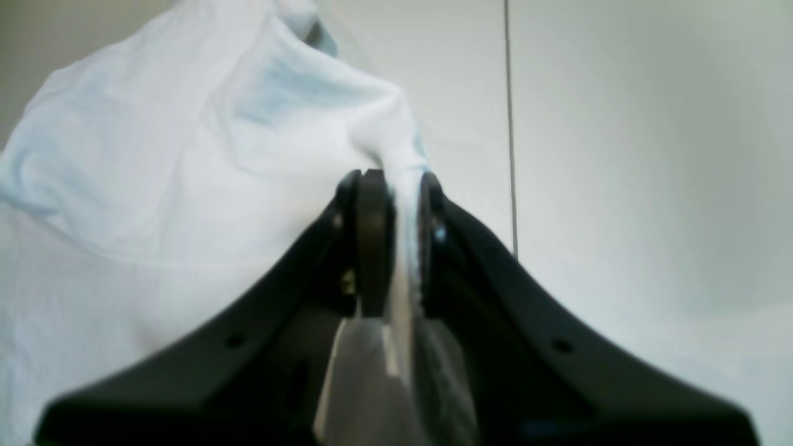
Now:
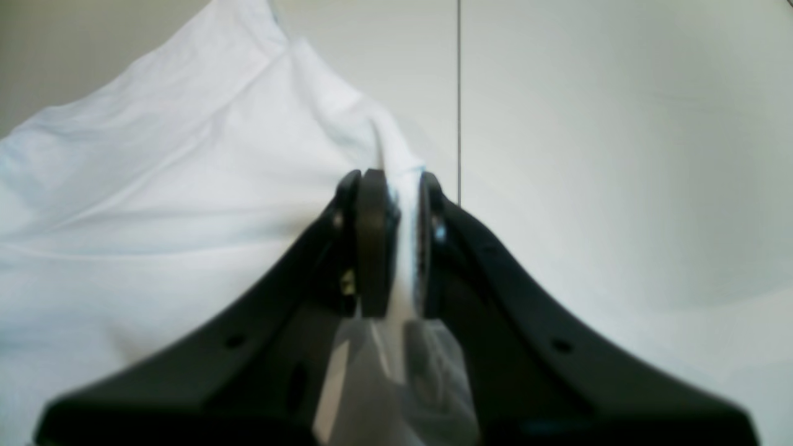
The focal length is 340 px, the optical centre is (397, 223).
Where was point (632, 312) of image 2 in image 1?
[747, 315]
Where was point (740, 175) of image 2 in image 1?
out of view
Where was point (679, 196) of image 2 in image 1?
out of view
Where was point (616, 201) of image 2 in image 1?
[722, 181]
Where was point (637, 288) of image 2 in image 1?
[752, 286]
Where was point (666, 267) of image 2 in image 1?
[789, 260]
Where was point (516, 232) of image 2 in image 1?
[596, 218]
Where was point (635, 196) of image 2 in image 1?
[745, 174]
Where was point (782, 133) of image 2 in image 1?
out of view
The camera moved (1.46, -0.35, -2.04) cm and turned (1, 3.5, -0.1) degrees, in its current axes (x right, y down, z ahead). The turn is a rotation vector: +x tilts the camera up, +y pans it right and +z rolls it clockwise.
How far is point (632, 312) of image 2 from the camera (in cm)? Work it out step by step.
In image 1: (747, 315)
Lens distortion: small
Corrected for the turn = (747, 315) rotated by (-1, -3.5, 0.1) degrees = (708, 316)
Parallax in x = 708 - 632 = 76 px
Pixels from centre = 708 - 397 = 311 px
Depth = (focal length * move right - pixels from centre * move ahead) / parallax = (340 * 1.46 - 311 * (-2.04)) / 76 = (496.4 - (-634.44)) / 76 = 1130.84 / 76 = 14.9 cm
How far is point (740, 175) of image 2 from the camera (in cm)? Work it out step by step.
In image 1: out of view, so can't triangulate
Depth: about 14.6 cm
